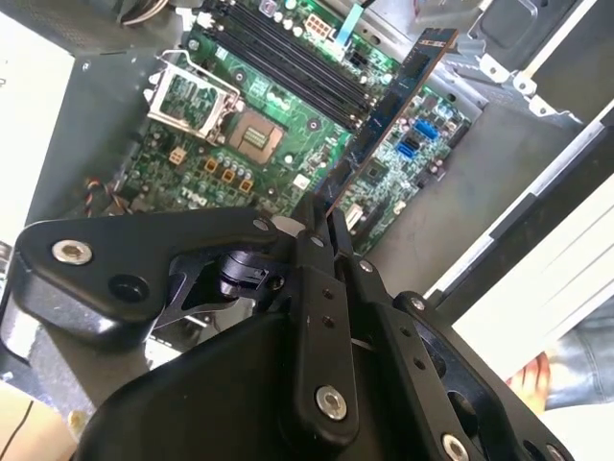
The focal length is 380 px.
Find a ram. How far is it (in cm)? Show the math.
Location: (398, 96)
Edges: (322, 199), (443, 29)
Span in the image = √((443 − 322)² + (199 − 29)²) = 209 px
True span ≈ 7.8 cm
Distance = focal length × true span / span in the image = 380 × 7.8 / 209 = 14.2 cm
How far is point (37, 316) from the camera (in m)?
0.067
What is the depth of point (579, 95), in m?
0.205
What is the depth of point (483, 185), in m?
0.287
